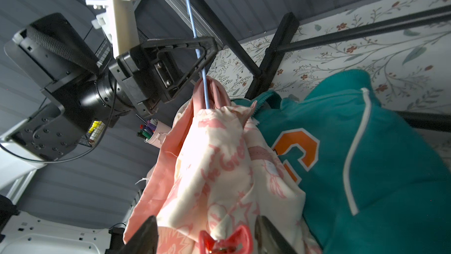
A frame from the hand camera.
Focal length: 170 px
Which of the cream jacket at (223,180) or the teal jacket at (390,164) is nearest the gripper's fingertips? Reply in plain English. Closer one's the cream jacket.
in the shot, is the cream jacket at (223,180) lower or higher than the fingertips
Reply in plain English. In the shot, the cream jacket at (223,180) appears higher than the fingertips.
